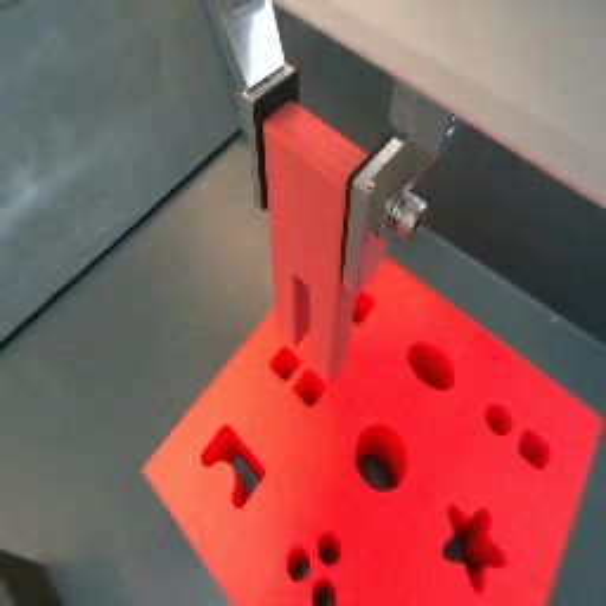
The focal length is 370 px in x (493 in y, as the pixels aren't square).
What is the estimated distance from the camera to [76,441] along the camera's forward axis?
0.32 meters

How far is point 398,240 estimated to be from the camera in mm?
404

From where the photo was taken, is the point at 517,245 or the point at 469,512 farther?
the point at 517,245

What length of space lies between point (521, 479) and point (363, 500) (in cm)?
10.5

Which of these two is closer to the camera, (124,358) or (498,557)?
(498,557)

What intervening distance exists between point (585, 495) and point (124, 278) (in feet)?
1.46

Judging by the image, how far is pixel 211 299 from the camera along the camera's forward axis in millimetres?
380

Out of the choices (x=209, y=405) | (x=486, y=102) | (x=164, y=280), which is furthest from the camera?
(x=164, y=280)

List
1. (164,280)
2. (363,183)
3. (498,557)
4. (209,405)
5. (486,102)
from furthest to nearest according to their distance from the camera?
(164,280), (209,405), (498,557), (363,183), (486,102)

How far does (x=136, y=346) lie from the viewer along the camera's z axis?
358 millimetres

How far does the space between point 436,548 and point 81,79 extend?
478 millimetres

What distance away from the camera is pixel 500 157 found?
32.6 cm

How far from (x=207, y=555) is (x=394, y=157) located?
20.9cm

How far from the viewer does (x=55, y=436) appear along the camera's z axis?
319 millimetres

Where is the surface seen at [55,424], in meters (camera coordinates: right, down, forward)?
(-0.213, 0.081, 0.324)

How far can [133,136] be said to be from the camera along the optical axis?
0.43 metres

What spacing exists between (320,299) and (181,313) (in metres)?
0.26

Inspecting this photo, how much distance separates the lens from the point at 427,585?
0.706 feet

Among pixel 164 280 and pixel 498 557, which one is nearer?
pixel 498 557

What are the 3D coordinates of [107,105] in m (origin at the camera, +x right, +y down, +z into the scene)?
(-0.216, -0.170, 0.419)

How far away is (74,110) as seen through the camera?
40.2 cm

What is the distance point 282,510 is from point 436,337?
0.15 m

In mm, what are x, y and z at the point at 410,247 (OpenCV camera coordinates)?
(124, -45, 399)
